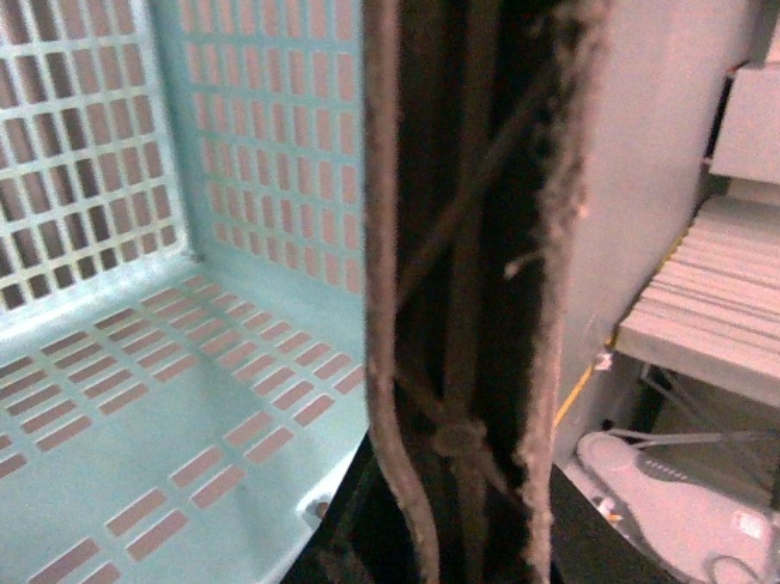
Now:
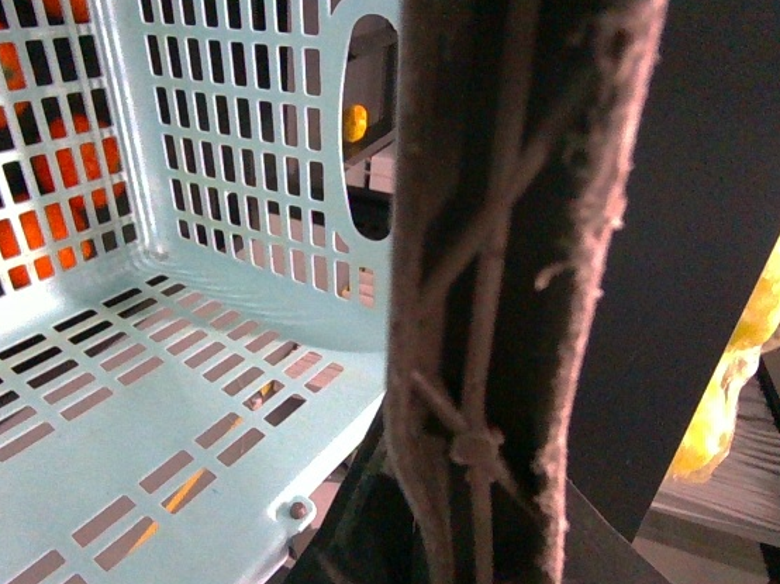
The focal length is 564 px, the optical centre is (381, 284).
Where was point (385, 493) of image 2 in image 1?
on the gripper
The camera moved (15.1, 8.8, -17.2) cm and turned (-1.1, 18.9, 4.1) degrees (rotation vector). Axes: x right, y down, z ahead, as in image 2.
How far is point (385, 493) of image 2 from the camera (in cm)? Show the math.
Same point in image 1: it moves with the camera, so can't triangulate
Depth by eye ≈ 6.5 cm
